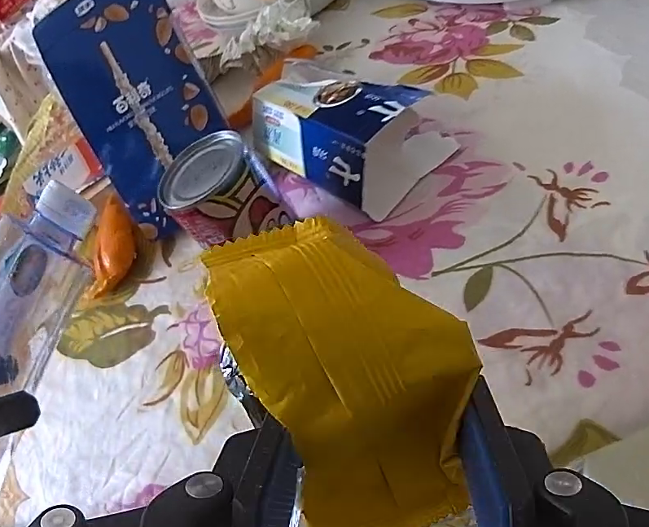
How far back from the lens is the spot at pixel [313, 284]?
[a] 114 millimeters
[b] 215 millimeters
a
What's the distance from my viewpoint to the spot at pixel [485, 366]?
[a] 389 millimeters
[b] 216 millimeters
b
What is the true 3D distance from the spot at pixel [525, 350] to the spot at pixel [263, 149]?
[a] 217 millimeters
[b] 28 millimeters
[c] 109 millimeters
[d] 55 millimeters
a
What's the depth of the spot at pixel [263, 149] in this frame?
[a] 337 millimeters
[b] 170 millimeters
a
